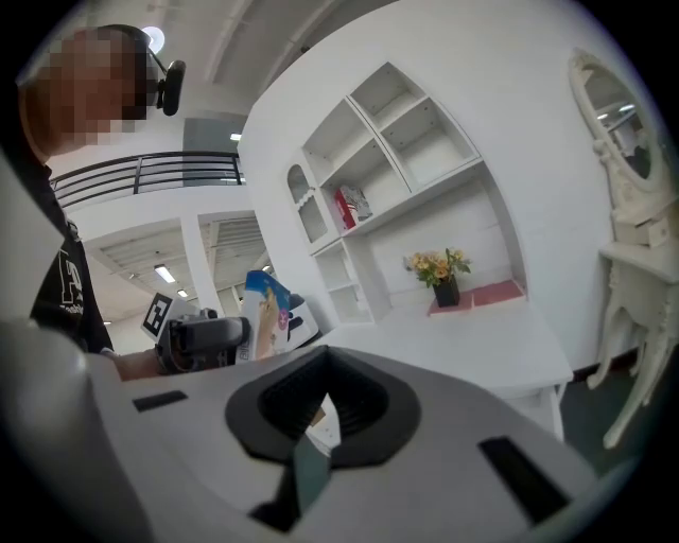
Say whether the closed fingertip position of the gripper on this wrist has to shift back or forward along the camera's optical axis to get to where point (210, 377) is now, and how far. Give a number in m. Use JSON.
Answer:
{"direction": "back", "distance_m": 0.045}

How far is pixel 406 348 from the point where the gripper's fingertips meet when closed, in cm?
53.5

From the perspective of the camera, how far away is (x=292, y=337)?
1170mm

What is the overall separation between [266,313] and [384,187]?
3.045ft

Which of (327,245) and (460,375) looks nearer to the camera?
(460,375)

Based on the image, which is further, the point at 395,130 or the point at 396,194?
the point at 396,194

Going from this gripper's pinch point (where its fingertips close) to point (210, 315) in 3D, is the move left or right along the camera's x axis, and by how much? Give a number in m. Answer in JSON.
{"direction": "left", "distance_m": 0.179}

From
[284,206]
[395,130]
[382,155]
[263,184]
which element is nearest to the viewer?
[395,130]

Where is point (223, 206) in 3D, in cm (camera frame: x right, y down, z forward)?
(-144.1, -85.7, 179.3)

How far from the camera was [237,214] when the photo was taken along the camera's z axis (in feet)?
6.581

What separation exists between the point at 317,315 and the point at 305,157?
138.4 centimetres

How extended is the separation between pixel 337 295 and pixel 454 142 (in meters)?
1.072

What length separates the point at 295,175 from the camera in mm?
1009

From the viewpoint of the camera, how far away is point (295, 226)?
1481mm

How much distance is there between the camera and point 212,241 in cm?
245.1

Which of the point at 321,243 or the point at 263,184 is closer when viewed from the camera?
the point at 321,243

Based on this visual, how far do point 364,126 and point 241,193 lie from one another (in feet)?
6.425

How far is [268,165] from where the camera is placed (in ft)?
5.059

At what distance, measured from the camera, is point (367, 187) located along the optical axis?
90.2cm

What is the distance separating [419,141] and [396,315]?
93.4 cm

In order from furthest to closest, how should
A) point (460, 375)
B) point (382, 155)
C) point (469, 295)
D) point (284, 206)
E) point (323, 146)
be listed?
point (284, 206) > point (323, 146) > point (382, 155) > point (469, 295) > point (460, 375)

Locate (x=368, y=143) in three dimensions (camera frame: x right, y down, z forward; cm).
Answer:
(16.1, -57.5, 60.2)

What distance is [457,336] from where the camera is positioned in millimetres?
426

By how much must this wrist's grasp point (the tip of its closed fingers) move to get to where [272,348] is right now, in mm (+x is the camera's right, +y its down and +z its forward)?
(-63, 37, 63)

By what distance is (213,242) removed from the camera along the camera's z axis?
250.2 cm

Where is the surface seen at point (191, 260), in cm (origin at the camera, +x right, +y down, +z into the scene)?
(-155.7, -12.0, 143.3)

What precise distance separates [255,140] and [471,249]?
253.0cm
